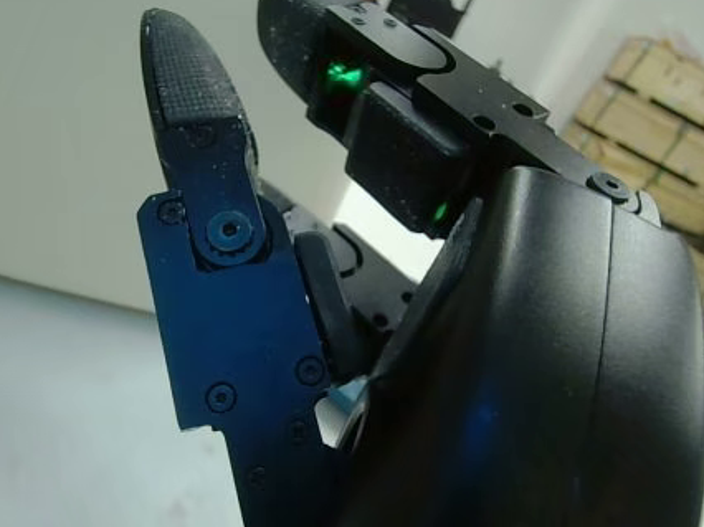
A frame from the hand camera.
depth check: the spot at pixel (200, 123) vs the spot at pixel (131, 94), which is farther -> the spot at pixel (131, 94)
Estimate the camera's range to the spot at pixel (273, 296). Measure in millimetres. -> 72 millimeters
Camera-to-spot at pixel (215, 190) range? Measure in millimetres. -> 74 millimeters
Check: the spot at pixel (253, 428) nearer than 40 millimeters to camera? Answer yes or no. -> no
Give me the range from the camera to the spot at pixel (303, 336). Measure in millimetres. -> 72 millimeters
Give me the depth of the spot at pixel (227, 284). Measure in millimetres. -> 72 millimeters
How far are the spot at pixel (131, 94) and the spot at pixel (303, 336) from each other? Measure in millimetres. -> 171 millimeters
Calculate the distance from the spot at pixel (200, 123) to the spot at pixel (273, 296). Measure in millimetres. -> 28 millimeters
